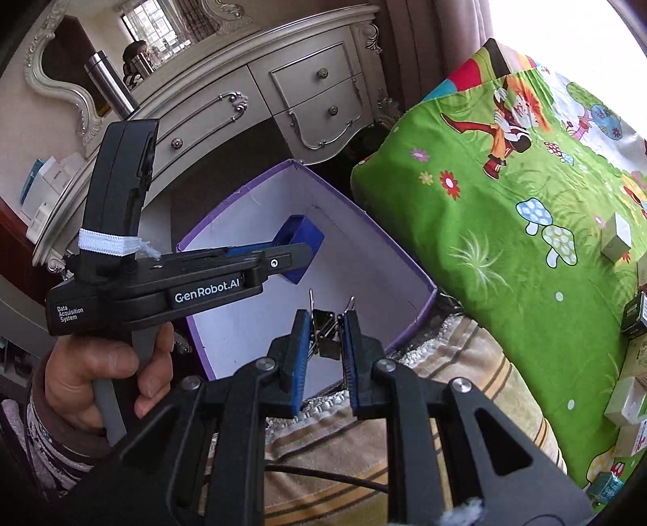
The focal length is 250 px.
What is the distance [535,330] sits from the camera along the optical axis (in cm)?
16.0

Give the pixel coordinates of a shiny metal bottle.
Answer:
[109,85]

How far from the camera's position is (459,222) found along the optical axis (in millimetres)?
237

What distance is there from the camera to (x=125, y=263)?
91 mm

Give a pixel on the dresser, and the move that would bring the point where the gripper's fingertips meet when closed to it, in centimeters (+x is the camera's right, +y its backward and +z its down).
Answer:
[251,101], offset (-17.2, -33.8, -37.1)

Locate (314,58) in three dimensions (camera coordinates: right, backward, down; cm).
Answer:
(-3.0, -44.5, -44.3)

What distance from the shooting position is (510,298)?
0.183 meters

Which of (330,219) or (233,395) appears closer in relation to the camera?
(233,395)

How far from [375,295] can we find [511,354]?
0.198 meters

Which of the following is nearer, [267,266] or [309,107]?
[267,266]

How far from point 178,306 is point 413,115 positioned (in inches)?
12.81

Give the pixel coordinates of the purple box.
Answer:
(421,312)

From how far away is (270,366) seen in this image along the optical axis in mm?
75

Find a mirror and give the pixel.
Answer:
(133, 37)

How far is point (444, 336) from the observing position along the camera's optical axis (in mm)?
184

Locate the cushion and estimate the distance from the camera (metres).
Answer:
(362,450), 0.105 metres

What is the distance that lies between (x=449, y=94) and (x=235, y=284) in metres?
0.354

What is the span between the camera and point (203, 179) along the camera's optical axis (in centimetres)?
58.7

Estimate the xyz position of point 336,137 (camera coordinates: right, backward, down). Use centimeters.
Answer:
(2.4, -62.7, -30.8)

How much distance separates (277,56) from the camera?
40.6 cm

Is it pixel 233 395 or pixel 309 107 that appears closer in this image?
pixel 233 395

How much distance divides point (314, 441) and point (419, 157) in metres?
0.292
